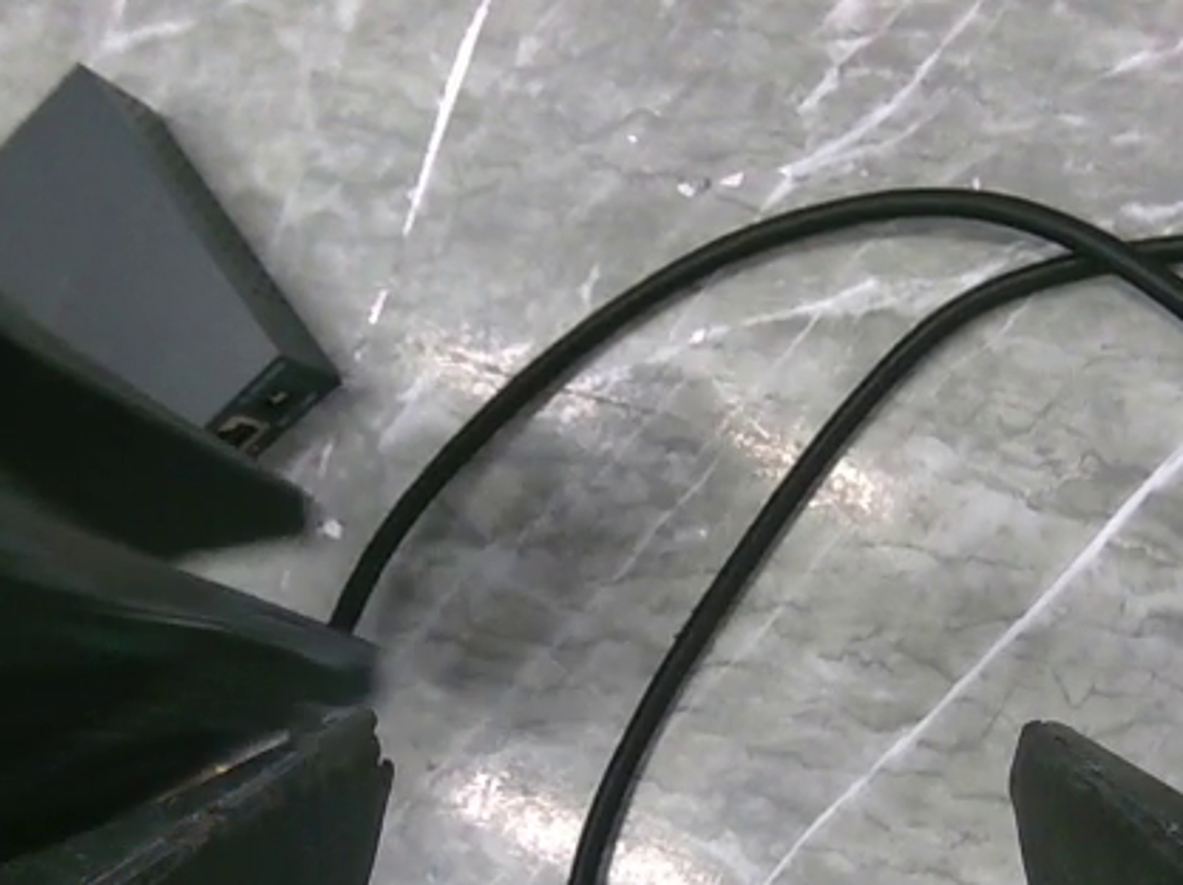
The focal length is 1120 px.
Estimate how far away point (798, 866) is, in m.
0.25
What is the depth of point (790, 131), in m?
0.26
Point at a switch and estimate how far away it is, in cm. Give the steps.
Location: (117, 236)
Opposite edges: (7, 141), (298, 415)
Span in pixels = sqrt((298 - 7)^2 + (415 - 141)^2) = 400 px
Real span: about 10.3 cm
Depth = focal length * real span / span in pixels = 1120 * 10.3 / 400 = 28.8 cm
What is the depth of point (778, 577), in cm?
25.2
